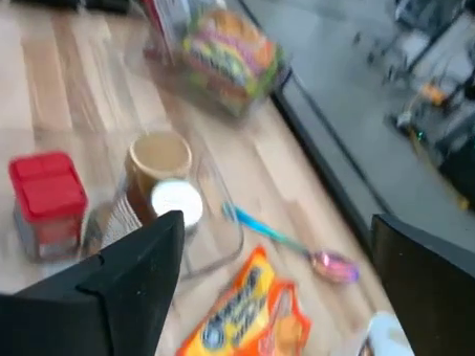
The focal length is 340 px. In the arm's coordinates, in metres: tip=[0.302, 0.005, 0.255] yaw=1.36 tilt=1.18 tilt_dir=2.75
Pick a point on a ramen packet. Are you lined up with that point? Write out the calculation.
Ramen packet: at (255, 325)
Going straight down, the gripper lands: below the image
Offset right in the image ≈ 0.099 m
Offset up in the image ≈ 0.059 m
Image right, in the arm's axes = (cos(yaw), sin(yaw)) = (cos(1.36), sin(1.36)) = (0.209, 0.978)
Image up, in the arm's axes = (-sin(yaw), cos(yaw)) = (-0.978, 0.209)
Move = offset right · image right + offset up · image up = 0.099 · (0.209, 0.978) + 0.059 · (-0.978, 0.209) = (-0.037, 0.109) m
Target = tip + move = (0.302, 0.005) + (-0.037, 0.109) = (0.265, 0.114) m
Distance to move = √((-0.037)² + 0.109²) = 0.115 m
Lined up (within 0.02 m)? 0.115 ≥ 0.02, so no
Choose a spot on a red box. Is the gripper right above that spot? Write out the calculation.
Red box: at (50, 194)
Going straight down, the gripper lands: below the image
Offset right in the image ≈ -0.107 m
Offset up in the image ≈ 0.114 m
Image right, in the arm's axes = (cos(yaw), sin(yaw)) = (cos(1.36), sin(1.36)) = (0.209, 0.978)
Image up, in the arm's axes = (-sin(yaw), cos(yaw)) = (-0.978, 0.209)
Move = offset right · image right + offset up · image up = -0.107 · (0.209, 0.978) + 0.114 · (-0.978, 0.209) = (-0.134, -0.081) m
Target = tip + move = (0.302, 0.005) + (-0.134, -0.081) = (0.168, -0.076) m
Distance to move = √((-0.134)² + (-0.081)²) = 0.157 m
Lined up (within 0.02 m)? 0.157 ≥ 0.02, so no
